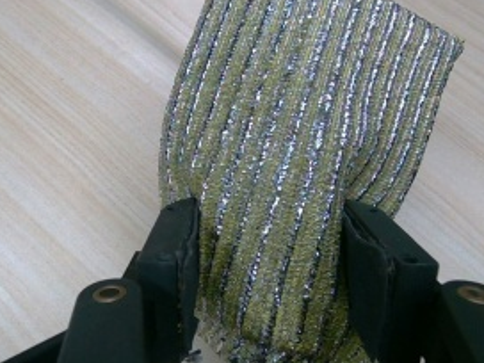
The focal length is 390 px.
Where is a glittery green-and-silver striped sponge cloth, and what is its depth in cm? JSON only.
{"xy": [314, 70], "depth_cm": 9.5}
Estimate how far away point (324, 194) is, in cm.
9.0
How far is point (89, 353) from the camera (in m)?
0.06
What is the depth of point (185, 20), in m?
0.20
